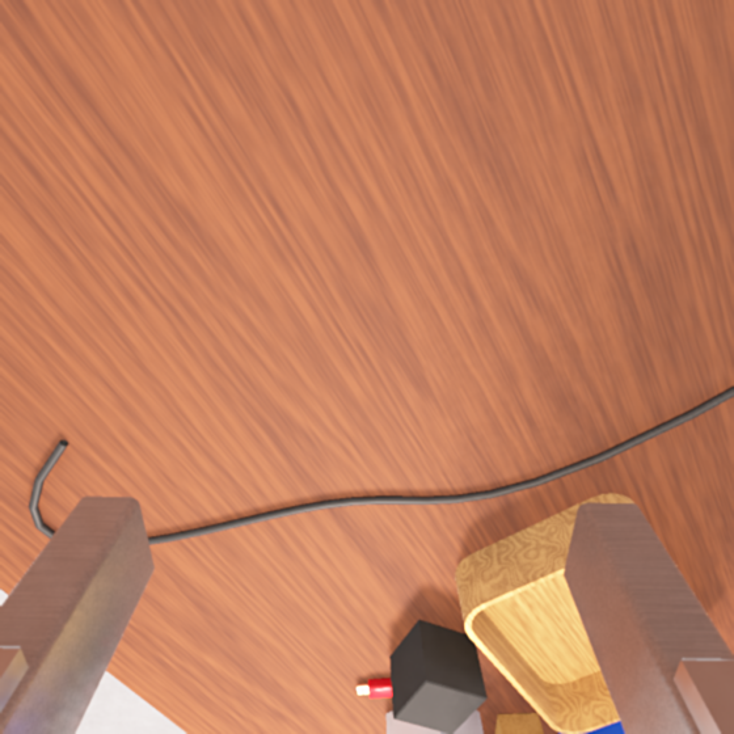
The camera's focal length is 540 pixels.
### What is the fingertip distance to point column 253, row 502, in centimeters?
My estimate: 14.9 centimeters.

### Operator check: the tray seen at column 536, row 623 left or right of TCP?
Right for the tray.

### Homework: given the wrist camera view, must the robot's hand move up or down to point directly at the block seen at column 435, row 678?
Nudge it down.

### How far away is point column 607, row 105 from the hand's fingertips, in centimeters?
About 16.2 centimeters.

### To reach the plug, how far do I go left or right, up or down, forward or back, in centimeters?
Travel 0.6 centimeters right, 22.2 centimeters down and 11.0 centimeters forward.

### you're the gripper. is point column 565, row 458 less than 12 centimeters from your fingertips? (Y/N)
N

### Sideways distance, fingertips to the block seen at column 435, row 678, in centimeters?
Just about 3.5 centimeters right.

